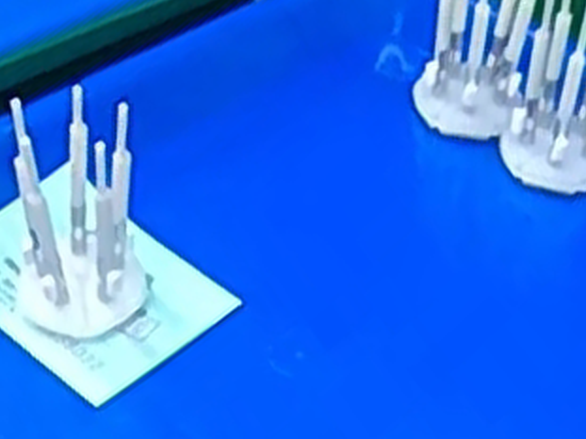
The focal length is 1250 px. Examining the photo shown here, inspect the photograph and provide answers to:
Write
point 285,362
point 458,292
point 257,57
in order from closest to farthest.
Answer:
point 285,362 → point 458,292 → point 257,57

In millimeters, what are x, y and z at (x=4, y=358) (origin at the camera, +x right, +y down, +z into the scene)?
(-87, 42, 376)

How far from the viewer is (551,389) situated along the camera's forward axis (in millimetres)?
386

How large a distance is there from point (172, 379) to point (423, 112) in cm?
14.8

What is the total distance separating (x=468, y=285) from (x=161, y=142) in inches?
4.64

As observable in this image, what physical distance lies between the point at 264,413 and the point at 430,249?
0.336 feet

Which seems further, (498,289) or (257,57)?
(257,57)

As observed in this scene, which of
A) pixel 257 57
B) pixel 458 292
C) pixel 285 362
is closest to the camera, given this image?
pixel 285 362

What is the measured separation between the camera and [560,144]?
1.383 feet

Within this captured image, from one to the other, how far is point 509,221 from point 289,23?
0.117m

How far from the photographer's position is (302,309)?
398mm

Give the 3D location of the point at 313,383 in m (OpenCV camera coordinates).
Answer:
(0.006, 0.049, 0.373)

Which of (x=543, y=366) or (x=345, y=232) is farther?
(x=345, y=232)

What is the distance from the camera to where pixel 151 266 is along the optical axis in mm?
393

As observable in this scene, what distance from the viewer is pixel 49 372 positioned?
373 millimetres

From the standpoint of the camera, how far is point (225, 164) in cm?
44.9

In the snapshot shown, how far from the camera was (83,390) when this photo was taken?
37.0 cm

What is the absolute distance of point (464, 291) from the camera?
0.419 meters

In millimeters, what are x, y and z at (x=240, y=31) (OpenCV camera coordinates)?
(-20, -71, 472)

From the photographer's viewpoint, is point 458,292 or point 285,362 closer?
point 285,362

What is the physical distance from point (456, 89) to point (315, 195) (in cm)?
6.3

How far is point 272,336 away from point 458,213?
0.322ft

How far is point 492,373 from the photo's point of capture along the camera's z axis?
1.278ft
